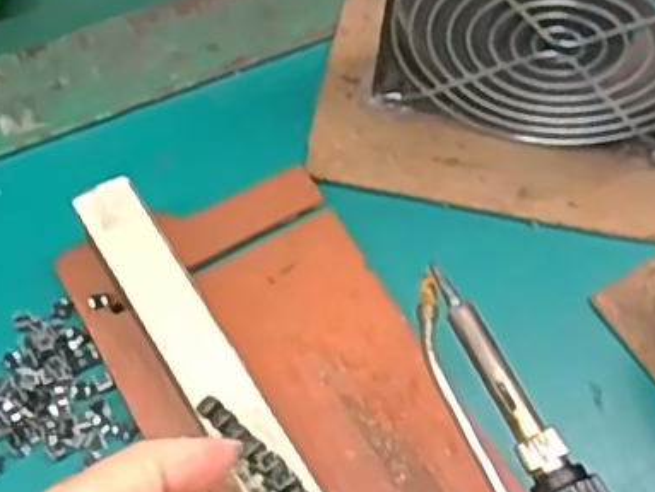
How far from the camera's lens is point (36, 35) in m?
0.42

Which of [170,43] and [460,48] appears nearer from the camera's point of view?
[460,48]

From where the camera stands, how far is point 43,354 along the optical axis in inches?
13.66

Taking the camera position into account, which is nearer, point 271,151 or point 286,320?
point 286,320

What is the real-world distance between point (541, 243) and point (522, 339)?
3.8 centimetres

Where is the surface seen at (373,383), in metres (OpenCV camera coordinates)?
(0.016, 0.047, 0.347)

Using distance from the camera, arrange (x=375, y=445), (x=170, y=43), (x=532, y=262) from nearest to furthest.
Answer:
(x=375, y=445) → (x=532, y=262) → (x=170, y=43)

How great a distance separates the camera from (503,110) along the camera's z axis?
1.242 feet

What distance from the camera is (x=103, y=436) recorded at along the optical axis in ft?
1.10

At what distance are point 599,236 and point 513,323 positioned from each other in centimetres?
4.9

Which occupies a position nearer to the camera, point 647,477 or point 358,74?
point 647,477

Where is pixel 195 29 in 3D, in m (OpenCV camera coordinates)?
(-0.056, -0.092, 0.419)

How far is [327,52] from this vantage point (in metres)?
0.41

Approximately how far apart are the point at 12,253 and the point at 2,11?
0.12 metres

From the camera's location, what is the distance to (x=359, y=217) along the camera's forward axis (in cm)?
37.7

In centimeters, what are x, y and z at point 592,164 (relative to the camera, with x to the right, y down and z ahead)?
(10.2, -3.2, 39.5)

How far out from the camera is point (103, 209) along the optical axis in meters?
0.34

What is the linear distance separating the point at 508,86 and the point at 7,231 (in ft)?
0.63

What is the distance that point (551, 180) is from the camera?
39.2cm

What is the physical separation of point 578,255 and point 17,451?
0.699 ft

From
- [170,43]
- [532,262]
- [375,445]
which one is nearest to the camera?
[375,445]

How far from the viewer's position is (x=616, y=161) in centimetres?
39.6

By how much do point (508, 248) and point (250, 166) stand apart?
0.337 feet
